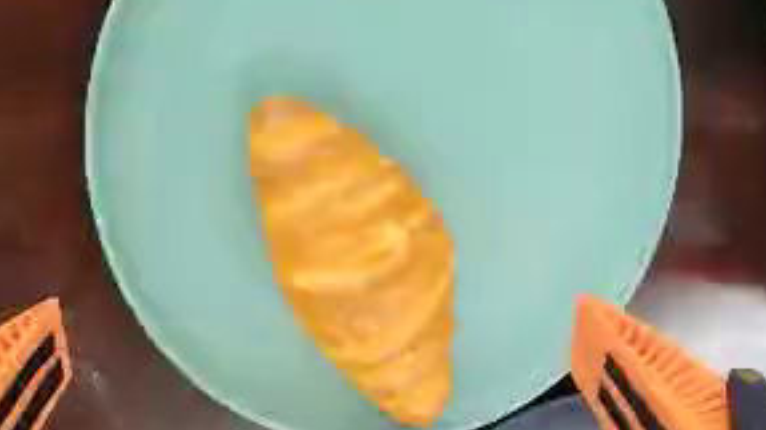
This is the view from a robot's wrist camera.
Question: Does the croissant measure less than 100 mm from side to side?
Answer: Yes

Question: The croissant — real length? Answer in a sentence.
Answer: The estimate for the length of the croissant is 129 mm.

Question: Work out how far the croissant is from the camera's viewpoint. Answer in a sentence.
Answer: Along the camera's viewing axis, the croissant is 227 mm out.

